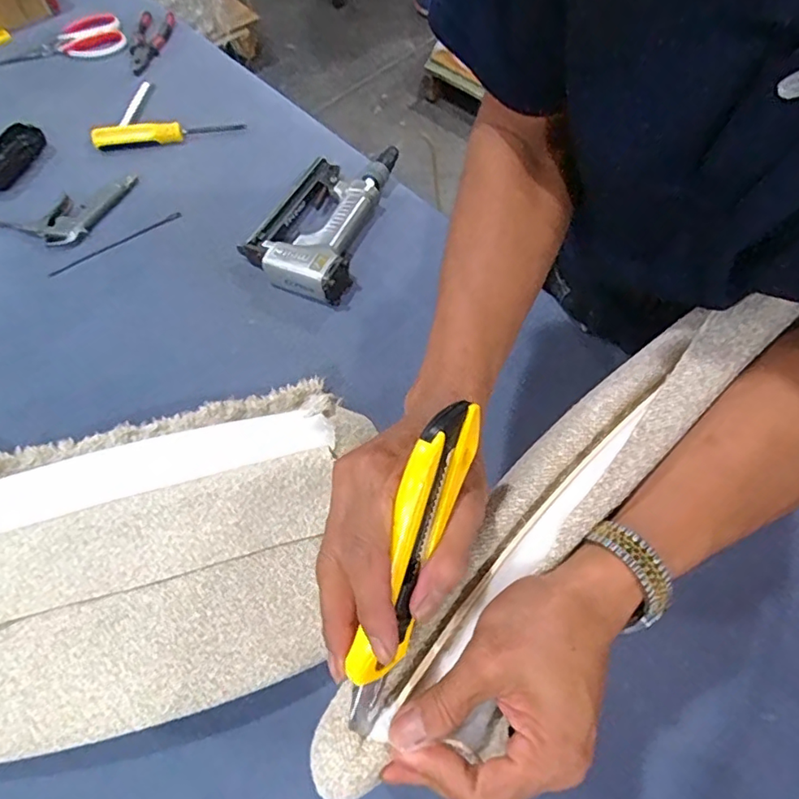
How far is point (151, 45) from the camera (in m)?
0.819
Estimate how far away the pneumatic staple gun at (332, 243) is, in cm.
66.2
